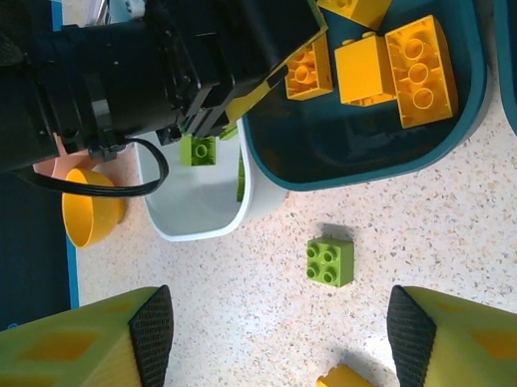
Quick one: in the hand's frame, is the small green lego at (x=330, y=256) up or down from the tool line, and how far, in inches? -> 4.9 in down
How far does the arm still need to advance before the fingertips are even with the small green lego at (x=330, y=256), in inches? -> 6.5 in
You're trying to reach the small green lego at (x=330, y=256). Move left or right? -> right
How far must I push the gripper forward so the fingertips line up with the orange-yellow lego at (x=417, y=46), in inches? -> 7.2 in
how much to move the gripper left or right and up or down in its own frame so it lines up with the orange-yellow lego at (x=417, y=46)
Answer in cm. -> 8.7 cm right; 2.9 cm up
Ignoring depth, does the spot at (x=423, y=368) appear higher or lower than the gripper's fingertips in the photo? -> lower
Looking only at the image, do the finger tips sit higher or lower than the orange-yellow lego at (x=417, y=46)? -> lower
